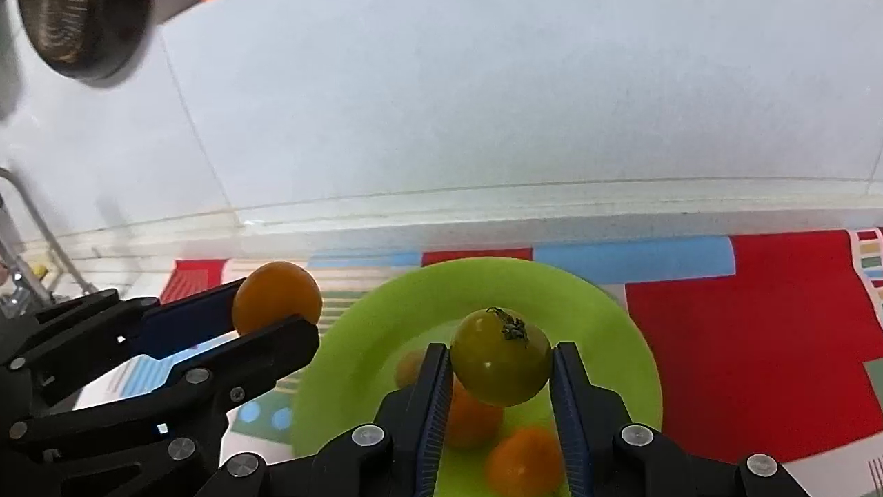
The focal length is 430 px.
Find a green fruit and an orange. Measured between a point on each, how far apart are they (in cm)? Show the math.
Green fruit: pixel (500, 356), depth ≈ 11.0 cm
Orange: pixel (278, 290), depth ≈ 13.5 cm
Offset in the image plane ≈ 8.0 cm
Depth offset = 13.5 − 11.0 = 2.5 cm
Distance = √(offset in the image plane² + depth offset²) = √(8.0² + 2.5²) = 8.4 cm
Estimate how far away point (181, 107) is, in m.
0.27
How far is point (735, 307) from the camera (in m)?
0.27
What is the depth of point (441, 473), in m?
0.21
